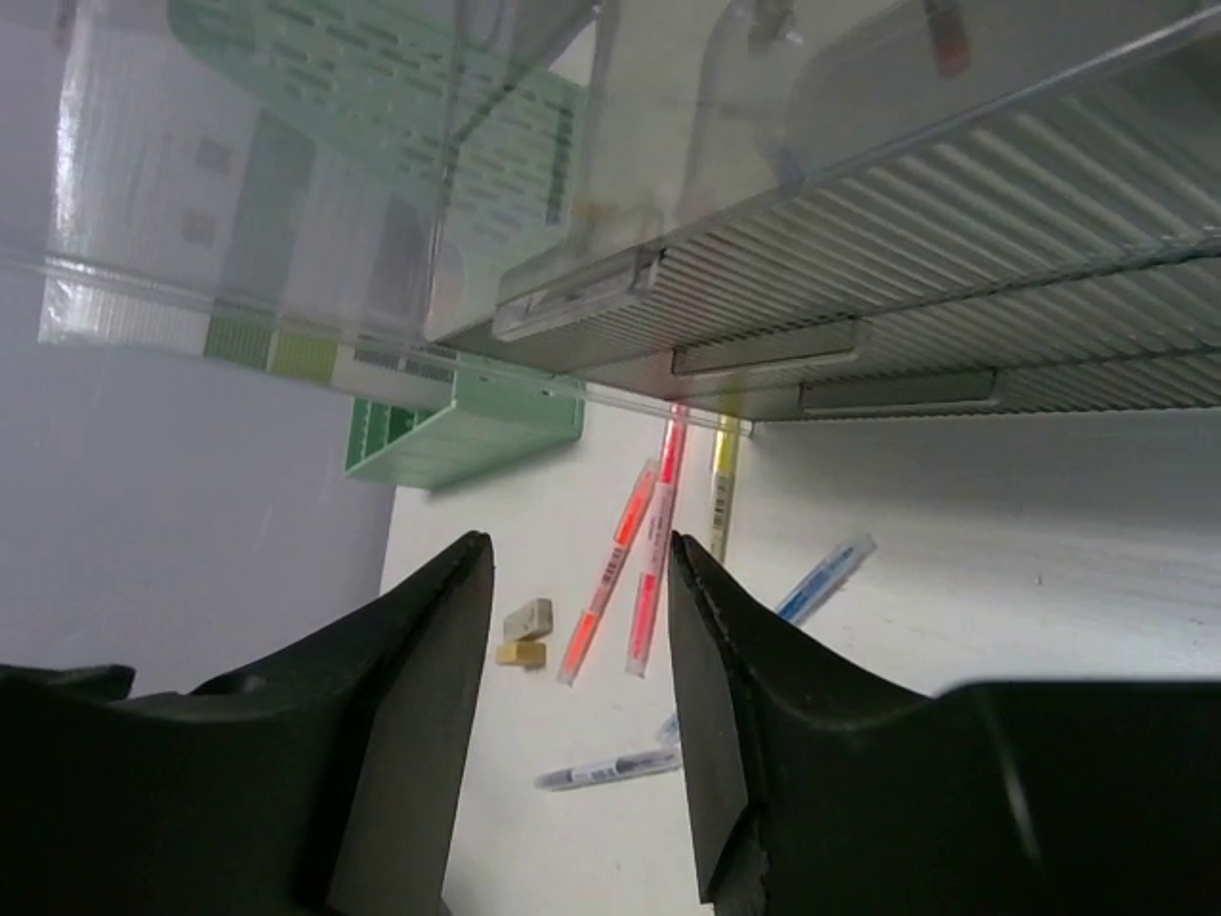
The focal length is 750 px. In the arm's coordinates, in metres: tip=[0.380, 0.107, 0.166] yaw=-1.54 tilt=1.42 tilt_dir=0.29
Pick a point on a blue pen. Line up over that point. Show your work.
Blue pen: pixel (821, 582)
Going straight down, the gripper lands at: (1028, 626)
Gap right in the image ≈ -0.076 m
Gap up in the image ≈ 0.028 m
Image right, in the arm's axes = (cos(yaw), sin(yaw)) = (cos(-1.54), sin(-1.54)) = (0.031, -1.000)
Image up, in the arm's axes = (-sin(yaw), cos(yaw)) = (1.000, 0.031)
Move = gap right × image right + gap up × image up = -0.076 × (0.031, -1.000) + 0.028 × (1.000, 0.031) = (0.026, 0.077) m
Target = tip + move = (0.380, 0.107) + (0.026, 0.077) = (0.406, 0.184) m
Distance to move = √(0.026² + 0.077²) = 0.081 m
Lined up before the move (within 0.02 m)? 0.081 ≥ 0.02, so no
